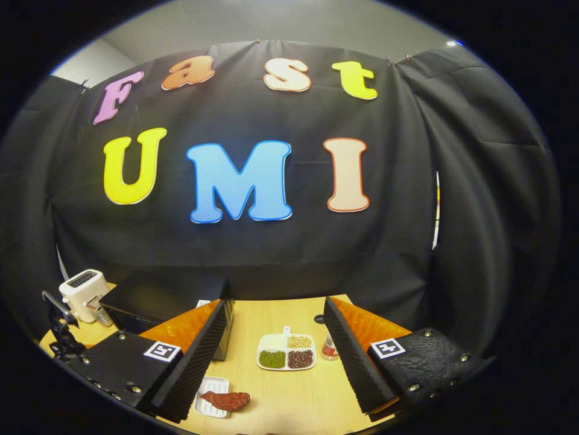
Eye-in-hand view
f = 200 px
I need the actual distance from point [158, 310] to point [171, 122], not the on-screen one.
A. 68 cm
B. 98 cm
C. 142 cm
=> A
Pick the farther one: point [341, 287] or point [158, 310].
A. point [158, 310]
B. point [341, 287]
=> B
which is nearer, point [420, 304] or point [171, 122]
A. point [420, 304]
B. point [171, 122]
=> B
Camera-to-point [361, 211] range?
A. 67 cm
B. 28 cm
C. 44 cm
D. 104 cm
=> A
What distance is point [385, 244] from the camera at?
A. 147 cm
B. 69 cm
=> B
